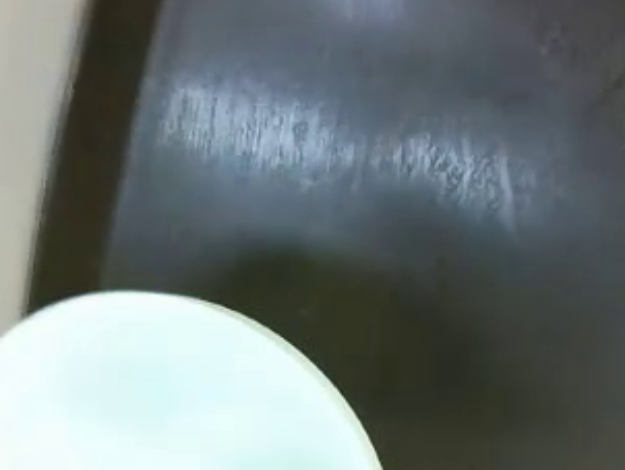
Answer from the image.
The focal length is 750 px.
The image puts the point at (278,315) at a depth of 249mm.
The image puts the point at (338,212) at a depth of 242mm.
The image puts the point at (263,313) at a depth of 249mm.
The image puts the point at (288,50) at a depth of 236mm.
